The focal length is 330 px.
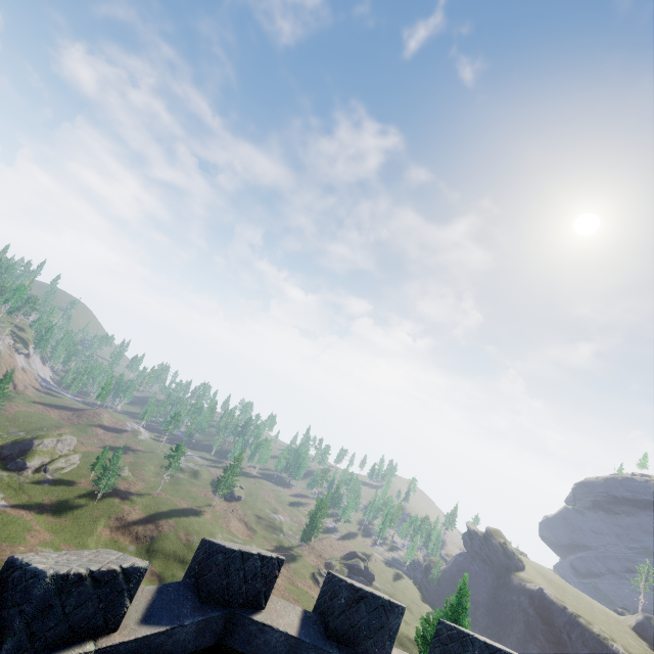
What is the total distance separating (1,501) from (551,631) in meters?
105

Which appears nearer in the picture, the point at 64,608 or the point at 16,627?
the point at 16,627

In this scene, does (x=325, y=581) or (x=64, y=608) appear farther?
(x=325, y=581)

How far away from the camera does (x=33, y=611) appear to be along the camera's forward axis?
3.84 m

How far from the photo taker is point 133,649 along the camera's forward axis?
4664mm

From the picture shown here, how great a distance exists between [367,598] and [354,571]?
8690cm

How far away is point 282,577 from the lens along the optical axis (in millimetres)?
64188

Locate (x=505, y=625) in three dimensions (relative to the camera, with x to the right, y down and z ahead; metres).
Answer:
(40.15, 67.30, 73.62)

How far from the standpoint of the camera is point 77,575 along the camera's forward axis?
4117mm

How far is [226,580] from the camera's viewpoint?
6.05 meters

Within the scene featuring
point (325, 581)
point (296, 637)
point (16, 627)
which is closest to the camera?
point (16, 627)

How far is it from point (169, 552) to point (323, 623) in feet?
223

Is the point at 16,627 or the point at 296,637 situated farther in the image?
the point at 296,637

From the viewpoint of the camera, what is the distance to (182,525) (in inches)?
2579

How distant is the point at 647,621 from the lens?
249ft

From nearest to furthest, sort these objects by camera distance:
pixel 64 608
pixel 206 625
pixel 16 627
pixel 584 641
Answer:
pixel 16 627 → pixel 64 608 → pixel 206 625 → pixel 584 641

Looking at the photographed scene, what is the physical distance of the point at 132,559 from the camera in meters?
4.89

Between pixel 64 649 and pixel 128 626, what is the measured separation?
2.78 feet

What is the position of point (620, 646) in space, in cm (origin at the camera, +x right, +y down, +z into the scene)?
(5556, 6039, 6184)

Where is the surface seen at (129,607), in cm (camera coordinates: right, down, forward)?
(-285, 404, 471)

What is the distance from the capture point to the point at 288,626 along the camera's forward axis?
246 inches

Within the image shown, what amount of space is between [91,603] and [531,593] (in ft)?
342

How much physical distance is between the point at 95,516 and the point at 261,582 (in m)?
70.7
